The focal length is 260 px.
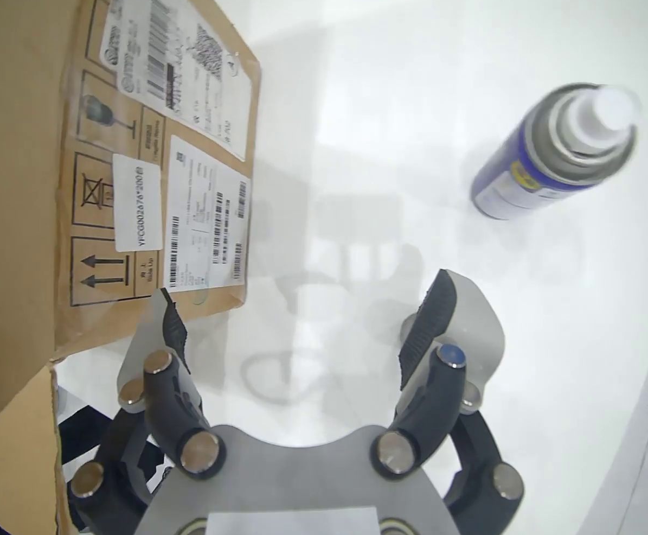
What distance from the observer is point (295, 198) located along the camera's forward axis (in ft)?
0.786

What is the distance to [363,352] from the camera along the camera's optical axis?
0.763 feet

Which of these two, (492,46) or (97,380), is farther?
(97,380)

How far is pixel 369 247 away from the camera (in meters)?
0.224

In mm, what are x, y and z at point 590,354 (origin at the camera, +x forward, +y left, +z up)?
(185, -191, -63)

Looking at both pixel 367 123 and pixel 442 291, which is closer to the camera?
pixel 442 291

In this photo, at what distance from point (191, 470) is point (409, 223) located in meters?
0.203

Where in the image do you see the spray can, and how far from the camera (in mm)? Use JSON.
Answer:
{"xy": [554, 155], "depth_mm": 101}

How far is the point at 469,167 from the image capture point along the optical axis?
19.8 centimetres

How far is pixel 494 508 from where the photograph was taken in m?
0.059

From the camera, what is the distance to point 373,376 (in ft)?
0.759

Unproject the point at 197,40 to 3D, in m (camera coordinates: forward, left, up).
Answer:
(0.153, 0.082, 0.146)

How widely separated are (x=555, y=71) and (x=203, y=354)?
1.303ft

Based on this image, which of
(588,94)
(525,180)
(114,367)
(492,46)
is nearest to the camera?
(588,94)

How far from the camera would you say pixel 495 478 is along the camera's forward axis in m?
0.064

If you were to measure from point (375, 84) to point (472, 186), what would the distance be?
0.382 feet

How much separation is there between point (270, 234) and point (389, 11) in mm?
219

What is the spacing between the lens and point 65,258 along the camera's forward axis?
0.106 metres
